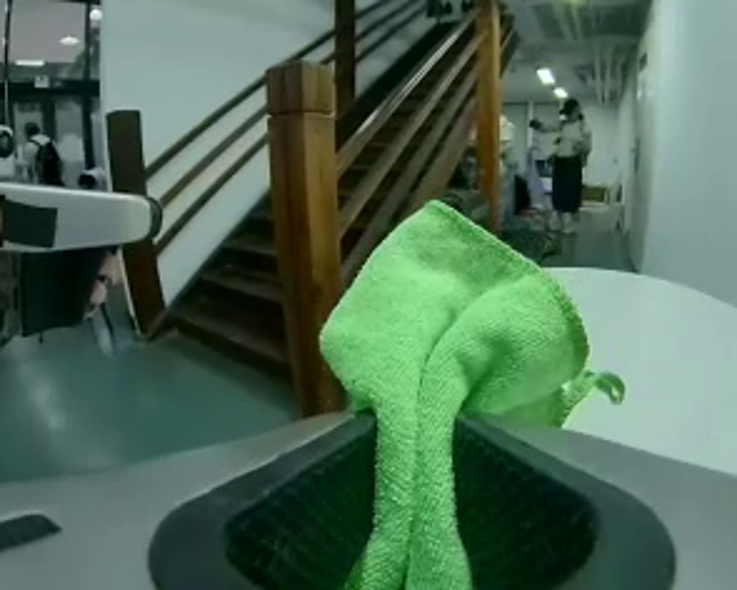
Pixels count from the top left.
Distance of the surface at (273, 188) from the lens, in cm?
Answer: Somewhere near 114.3 cm.
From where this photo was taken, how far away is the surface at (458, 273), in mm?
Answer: It's 129 mm away.
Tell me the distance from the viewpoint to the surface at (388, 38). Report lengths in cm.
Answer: The surface at (388, 38) sits about 331.2 cm away.
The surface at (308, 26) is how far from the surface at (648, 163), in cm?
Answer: 284.8 cm
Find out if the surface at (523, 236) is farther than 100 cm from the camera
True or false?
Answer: True
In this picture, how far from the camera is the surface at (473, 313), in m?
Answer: The camera is 0.119 m from the surface at (473, 313).
